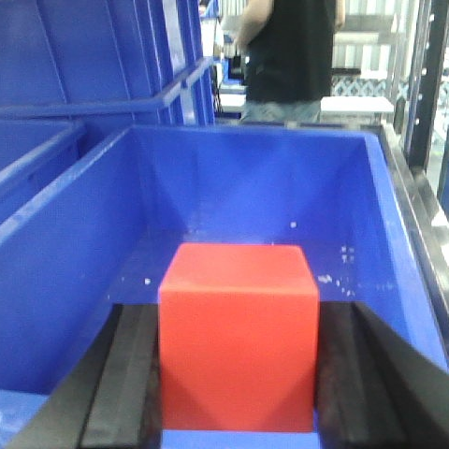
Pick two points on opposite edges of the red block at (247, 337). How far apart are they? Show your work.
True size: about 3.5 cm
Endpoints: (159, 336), (317, 339)
Size in pixels = sqrt((317 - 159)^2 + (339 - 336)^2) = 158 px
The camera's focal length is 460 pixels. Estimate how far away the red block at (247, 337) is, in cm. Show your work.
Depth = focal length * true size / size in pixels = 460 * 3.5 / 158 = 10.2 cm
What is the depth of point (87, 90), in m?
0.659
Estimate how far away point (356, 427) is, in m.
0.078
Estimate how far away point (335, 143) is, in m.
0.624
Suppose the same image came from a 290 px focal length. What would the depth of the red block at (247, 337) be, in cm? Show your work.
Depth = focal length * true size / size in pixels = 290 * 3.5 / 158 = 6.4 cm
